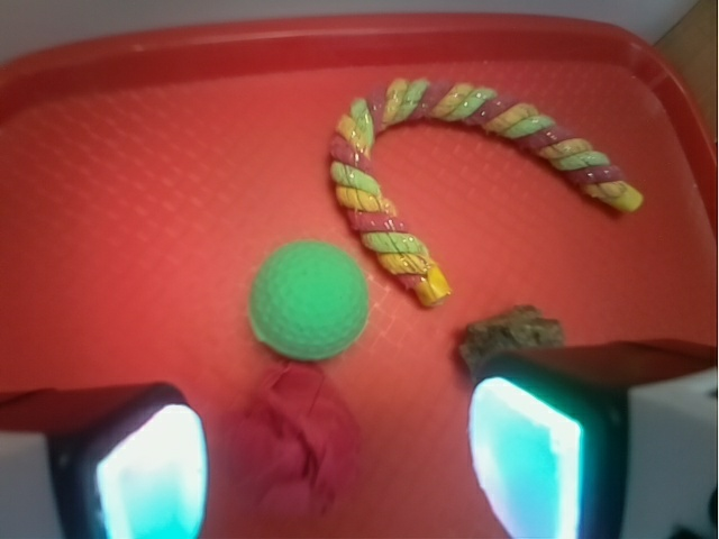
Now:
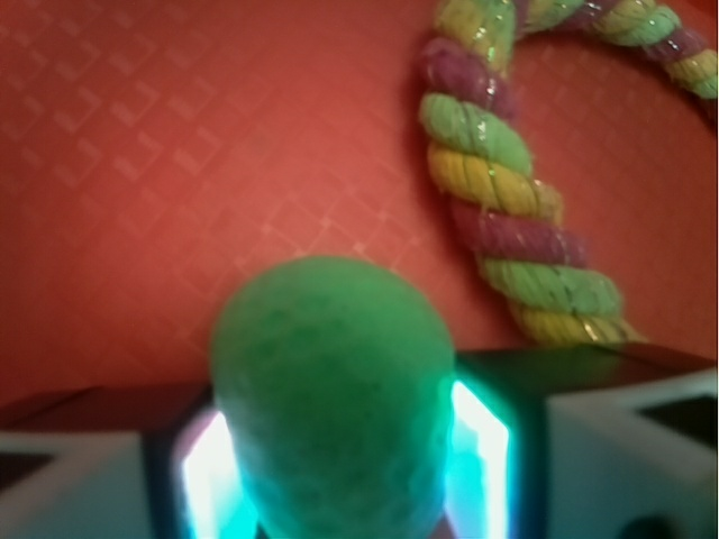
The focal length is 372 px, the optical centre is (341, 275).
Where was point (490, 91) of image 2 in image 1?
[356, 159]
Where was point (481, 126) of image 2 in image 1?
[351, 175]
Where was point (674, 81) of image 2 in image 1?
[489, 133]
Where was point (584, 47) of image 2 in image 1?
[428, 125]
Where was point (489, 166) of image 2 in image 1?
[356, 191]
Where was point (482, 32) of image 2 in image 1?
[354, 133]
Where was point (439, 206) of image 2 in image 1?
[344, 212]
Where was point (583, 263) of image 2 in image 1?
[403, 231]
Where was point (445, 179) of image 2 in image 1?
[341, 199]
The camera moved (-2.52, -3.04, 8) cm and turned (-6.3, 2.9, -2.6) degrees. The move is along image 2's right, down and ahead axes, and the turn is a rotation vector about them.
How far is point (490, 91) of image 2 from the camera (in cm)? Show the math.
In image 1: (356, 159)
Lens distortion: small
Corrected for the turn = (356, 159) rotated by (6.3, -2.9, 2.6) degrees = (344, 113)
Shift in x = 344 - 490 = -146 px
Pixels from centre = 344 - 341 = 3 px
Depth = (focal length * move right - pixels from centre * move ahead) / shift = (372 * (-2.52) - 3 * 8) / (-146) = (-937.44 - 24) / (-146) = -961.44 / (-146) = 6.6 cm
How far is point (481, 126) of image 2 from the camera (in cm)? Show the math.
In image 1: (351, 175)
Lens distortion: small
Corrected for the turn = (351, 175) rotated by (6.3, -2.9, 2.6) degrees = (338, 130)
Shift in x = 338 - 481 = -143 px
Pixels from centre = 338 - 341 = -3 px
Depth = (focal length * move right - pixels from centre * move ahead) / shift = (372 * (-2.52) - (-3) * 8) / (-143) = (-937.44 - (-24)) / (-143) = -913.44 / (-143) = 6.4 cm
